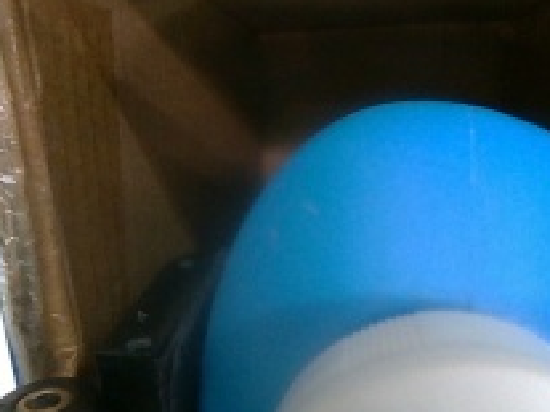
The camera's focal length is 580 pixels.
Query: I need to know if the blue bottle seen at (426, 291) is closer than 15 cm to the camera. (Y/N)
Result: Y
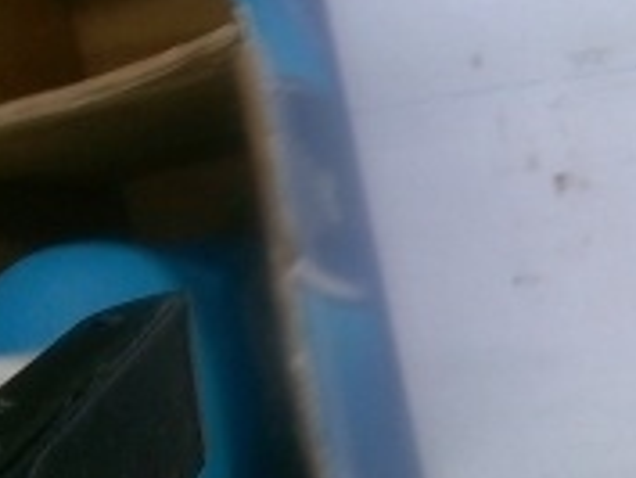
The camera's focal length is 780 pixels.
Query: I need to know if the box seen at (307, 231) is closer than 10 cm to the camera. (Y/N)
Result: N
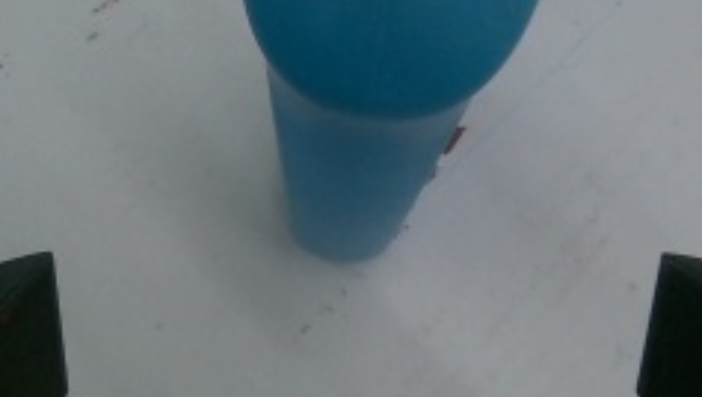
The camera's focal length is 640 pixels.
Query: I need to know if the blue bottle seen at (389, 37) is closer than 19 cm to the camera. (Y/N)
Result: Y
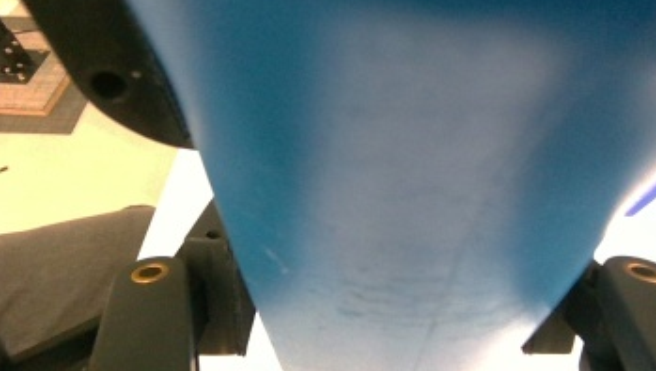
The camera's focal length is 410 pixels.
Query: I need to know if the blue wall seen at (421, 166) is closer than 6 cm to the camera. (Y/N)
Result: Y
